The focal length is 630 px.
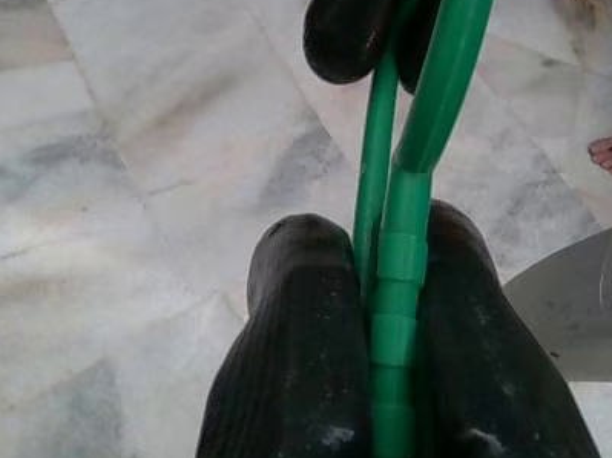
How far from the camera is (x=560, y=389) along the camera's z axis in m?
0.063

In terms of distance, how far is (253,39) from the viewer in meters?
1.076

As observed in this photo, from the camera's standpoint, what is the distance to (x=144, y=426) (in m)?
0.805

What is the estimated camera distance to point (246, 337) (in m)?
0.068

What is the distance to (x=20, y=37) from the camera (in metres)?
1.047

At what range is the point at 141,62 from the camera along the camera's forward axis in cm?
104.0

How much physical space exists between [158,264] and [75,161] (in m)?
0.216

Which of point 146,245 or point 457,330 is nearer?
point 457,330

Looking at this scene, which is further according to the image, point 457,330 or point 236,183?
point 236,183

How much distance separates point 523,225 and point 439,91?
36.40 inches

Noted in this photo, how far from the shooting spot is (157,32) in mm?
1070

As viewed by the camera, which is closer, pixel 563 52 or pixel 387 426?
pixel 387 426

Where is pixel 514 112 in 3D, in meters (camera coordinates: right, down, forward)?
(0.348, -0.195, 1.017)

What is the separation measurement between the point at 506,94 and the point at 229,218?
0.511 metres

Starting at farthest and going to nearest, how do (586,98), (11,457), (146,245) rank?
(586,98) > (146,245) > (11,457)

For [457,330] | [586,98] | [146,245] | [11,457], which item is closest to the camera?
[457,330]

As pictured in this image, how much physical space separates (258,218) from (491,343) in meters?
0.877

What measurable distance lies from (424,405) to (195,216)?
88.3 centimetres

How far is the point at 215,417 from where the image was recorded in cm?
6.3

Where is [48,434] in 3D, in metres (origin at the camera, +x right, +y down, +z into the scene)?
(-0.319, 0.254, 0.791)

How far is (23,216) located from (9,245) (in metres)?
0.047

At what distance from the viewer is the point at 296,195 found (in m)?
0.954

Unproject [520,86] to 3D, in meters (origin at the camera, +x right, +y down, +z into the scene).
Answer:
(0.367, -0.244, 1.039)
